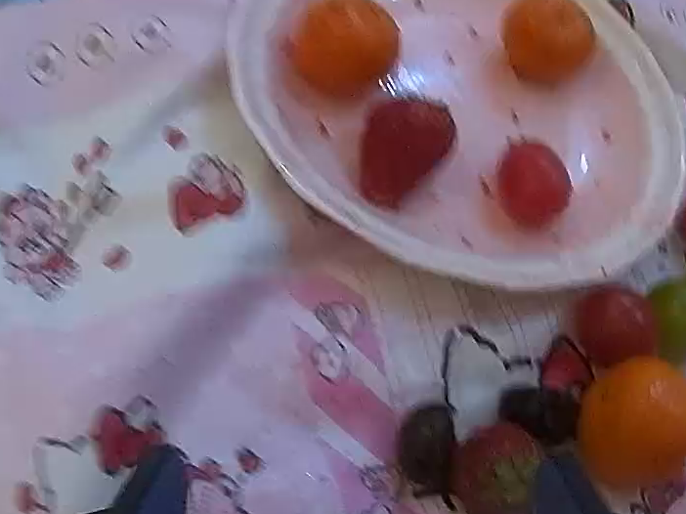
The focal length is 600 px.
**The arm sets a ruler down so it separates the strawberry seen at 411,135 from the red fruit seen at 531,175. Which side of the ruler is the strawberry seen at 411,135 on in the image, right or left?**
left

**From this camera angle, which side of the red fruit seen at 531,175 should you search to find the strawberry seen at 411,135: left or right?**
left

